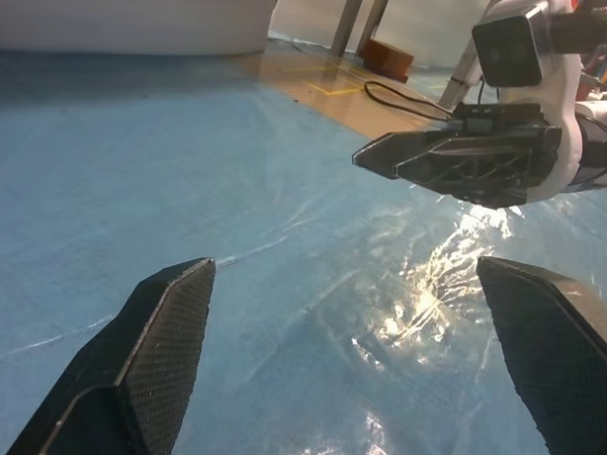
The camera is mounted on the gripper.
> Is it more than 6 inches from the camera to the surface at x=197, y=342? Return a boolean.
false
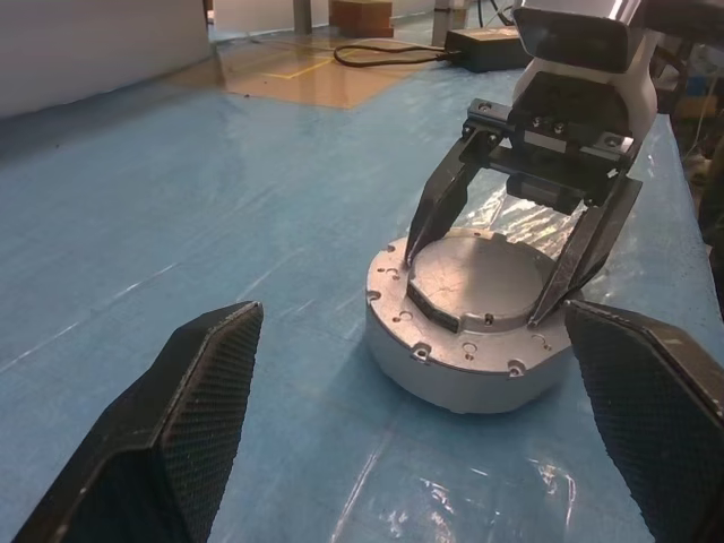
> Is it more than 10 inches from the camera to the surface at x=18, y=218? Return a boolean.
true
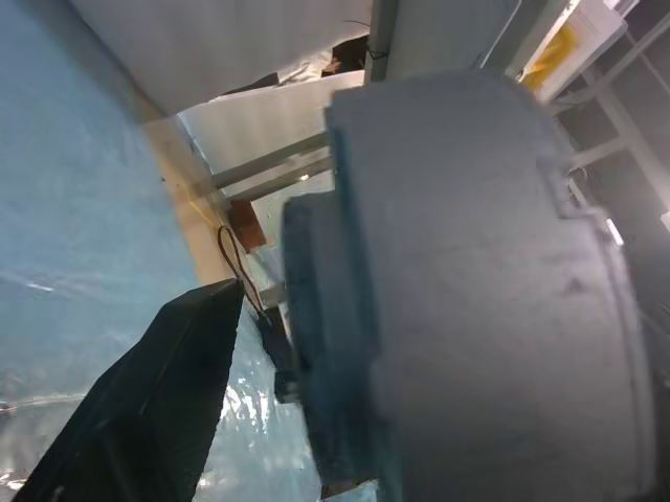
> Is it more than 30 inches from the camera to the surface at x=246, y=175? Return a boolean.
true
